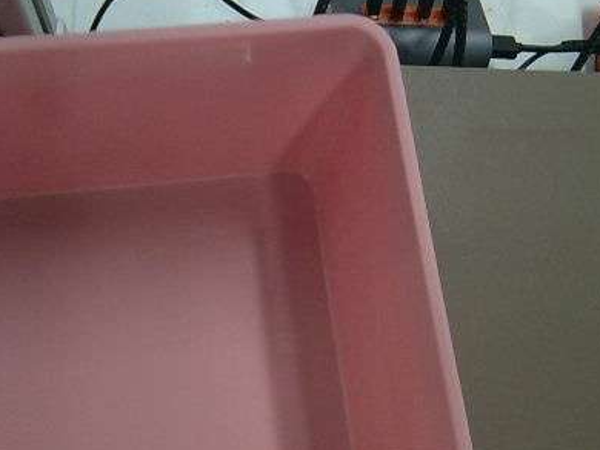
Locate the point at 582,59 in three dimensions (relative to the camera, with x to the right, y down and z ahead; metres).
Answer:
(0.156, -0.092, 0.404)

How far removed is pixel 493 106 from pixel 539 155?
0.03m

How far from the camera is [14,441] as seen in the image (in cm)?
25.9

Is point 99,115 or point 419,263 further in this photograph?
point 99,115

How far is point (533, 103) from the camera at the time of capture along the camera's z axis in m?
0.33

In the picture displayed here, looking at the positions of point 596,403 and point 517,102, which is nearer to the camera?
point 596,403

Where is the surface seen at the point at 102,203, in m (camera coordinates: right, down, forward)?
(-0.082, -0.009, 0.292)

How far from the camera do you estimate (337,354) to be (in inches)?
11.22

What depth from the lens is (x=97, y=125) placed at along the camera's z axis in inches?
9.68

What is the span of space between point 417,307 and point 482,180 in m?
0.13

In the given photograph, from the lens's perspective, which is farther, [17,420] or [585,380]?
[585,380]

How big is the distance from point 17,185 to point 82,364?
0.250 feet

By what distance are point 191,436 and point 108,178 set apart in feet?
0.35

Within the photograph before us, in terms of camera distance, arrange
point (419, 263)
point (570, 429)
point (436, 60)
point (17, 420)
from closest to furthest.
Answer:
point (419, 263) → point (17, 420) → point (570, 429) → point (436, 60)

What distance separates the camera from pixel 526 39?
1.548 ft

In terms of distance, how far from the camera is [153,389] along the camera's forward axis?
27.1 centimetres

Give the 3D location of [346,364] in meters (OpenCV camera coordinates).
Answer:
(0.018, 0.055, 0.280)

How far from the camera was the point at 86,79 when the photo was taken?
21.9cm

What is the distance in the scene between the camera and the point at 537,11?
481mm

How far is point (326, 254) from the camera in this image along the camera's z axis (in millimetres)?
294

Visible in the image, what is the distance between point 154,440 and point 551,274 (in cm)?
17.9

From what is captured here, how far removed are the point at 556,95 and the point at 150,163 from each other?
190 mm

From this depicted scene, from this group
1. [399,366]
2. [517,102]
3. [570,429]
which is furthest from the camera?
[517,102]
